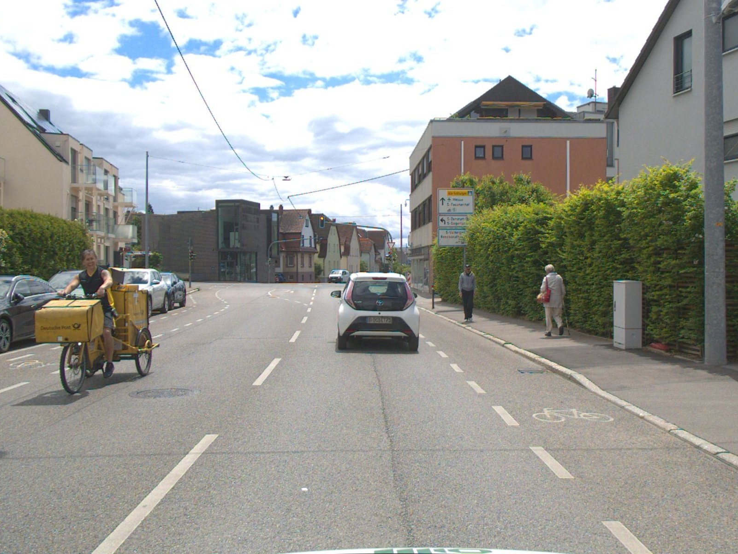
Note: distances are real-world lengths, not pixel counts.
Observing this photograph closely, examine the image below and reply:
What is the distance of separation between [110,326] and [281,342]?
651cm

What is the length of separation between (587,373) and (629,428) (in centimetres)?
348

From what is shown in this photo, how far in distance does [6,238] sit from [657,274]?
18677 mm

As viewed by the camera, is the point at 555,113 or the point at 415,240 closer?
the point at 555,113

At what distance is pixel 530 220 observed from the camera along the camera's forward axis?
19.8m

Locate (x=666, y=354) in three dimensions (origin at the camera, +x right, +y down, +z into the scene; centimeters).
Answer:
(502, 124, 1243)

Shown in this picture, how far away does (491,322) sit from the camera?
2173cm

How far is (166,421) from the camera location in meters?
7.77

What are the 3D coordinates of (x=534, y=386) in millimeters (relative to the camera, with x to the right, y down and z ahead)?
(2275, 1434, 10176)

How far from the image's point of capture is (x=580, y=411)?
27.5 ft

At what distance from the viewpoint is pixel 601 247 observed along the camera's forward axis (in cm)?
1529

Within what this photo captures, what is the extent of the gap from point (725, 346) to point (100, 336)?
348 inches

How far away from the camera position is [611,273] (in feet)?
48.8

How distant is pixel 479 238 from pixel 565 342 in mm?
10181

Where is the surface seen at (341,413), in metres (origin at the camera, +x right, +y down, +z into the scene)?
(-0.30, 1.42, 8.14)

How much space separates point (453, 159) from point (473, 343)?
105 feet

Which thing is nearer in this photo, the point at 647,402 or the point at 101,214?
the point at 647,402

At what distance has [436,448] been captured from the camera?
6.49 meters

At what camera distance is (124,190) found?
197 ft

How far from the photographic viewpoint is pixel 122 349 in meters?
10.6

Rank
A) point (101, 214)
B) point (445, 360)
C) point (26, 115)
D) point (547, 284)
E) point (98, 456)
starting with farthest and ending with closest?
point (101, 214) > point (26, 115) > point (547, 284) > point (445, 360) > point (98, 456)

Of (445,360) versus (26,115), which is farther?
(26,115)

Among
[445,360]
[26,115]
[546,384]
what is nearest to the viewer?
[546,384]
